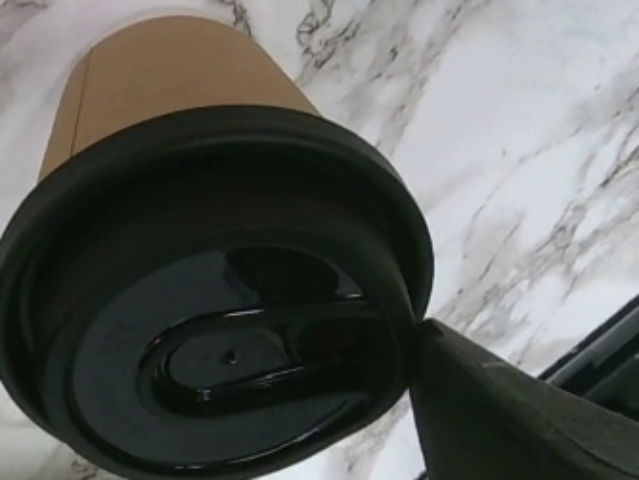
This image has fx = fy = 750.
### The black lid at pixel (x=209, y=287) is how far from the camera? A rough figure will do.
That's 5 inches.

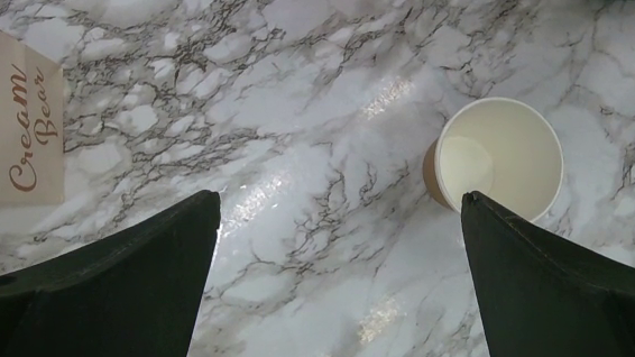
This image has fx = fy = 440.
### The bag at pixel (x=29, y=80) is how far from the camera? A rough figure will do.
That's 12 inches.

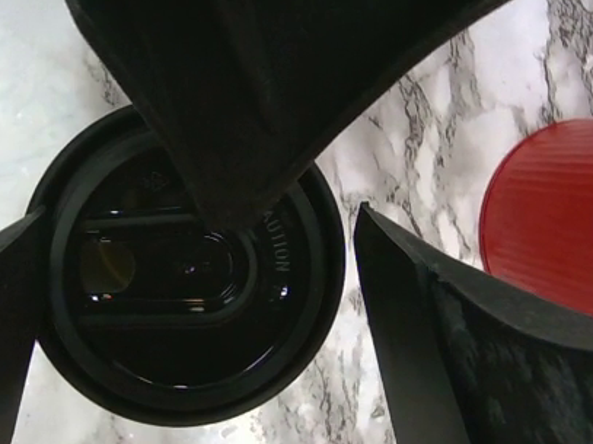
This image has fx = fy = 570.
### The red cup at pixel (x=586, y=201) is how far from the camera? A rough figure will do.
That's 8 inches.

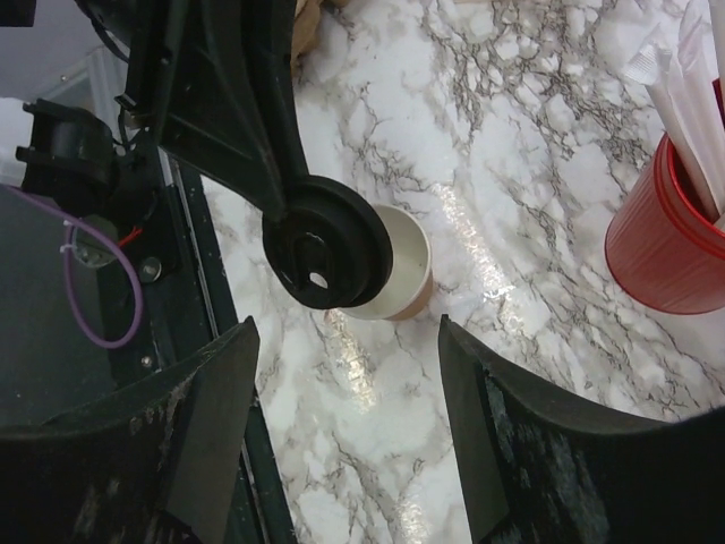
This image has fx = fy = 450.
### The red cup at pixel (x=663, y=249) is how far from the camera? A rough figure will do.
That's 10 inches.

